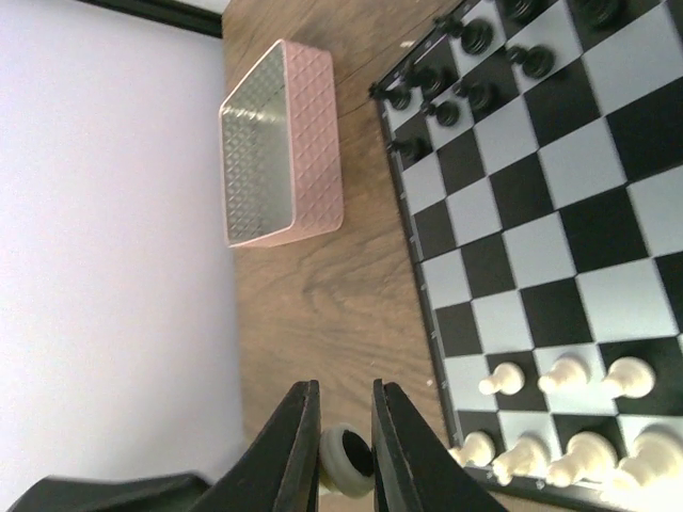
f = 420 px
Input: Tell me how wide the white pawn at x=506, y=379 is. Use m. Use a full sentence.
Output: For the white pawn at x=506, y=379, the width is 0.015 m.
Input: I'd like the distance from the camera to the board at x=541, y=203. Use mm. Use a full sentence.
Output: Along the camera's viewing axis, the board at x=541, y=203 is 207 mm out.
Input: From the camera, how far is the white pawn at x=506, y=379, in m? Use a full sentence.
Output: Measured from the camera, the white pawn at x=506, y=379 is 0.219 m away.
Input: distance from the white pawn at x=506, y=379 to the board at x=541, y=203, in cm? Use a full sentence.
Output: A straight line from the white pawn at x=506, y=379 to the board at x=541, y=203 would be 9.3 cm long.
